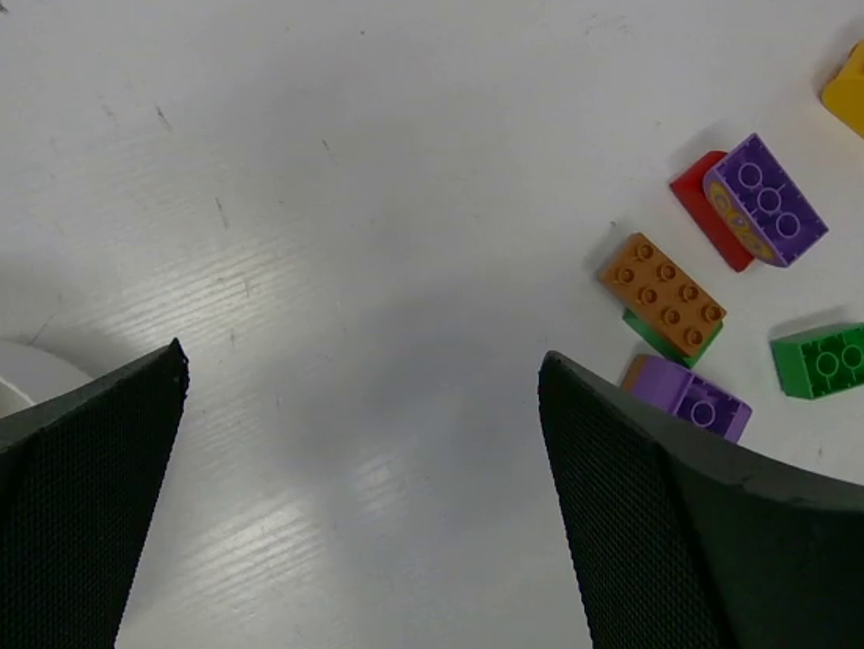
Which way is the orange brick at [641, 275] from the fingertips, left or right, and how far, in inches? My estimate is 5.4in to the right.
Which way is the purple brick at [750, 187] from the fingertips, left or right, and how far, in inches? My estimate is 7.5in to the right.
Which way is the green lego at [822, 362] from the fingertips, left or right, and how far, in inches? My estimate is 9.6in to the right.
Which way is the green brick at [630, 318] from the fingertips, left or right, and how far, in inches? My estimate is 5.4in to the right.
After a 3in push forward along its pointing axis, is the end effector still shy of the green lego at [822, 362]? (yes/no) yes
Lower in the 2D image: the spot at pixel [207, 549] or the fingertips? The spot at pixel [207, 549] is lower in the 2D image.
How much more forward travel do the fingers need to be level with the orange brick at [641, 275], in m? Still 0.123m.
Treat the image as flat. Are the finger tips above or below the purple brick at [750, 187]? In the image, the finger tips are below the purple brick at [750, 187].
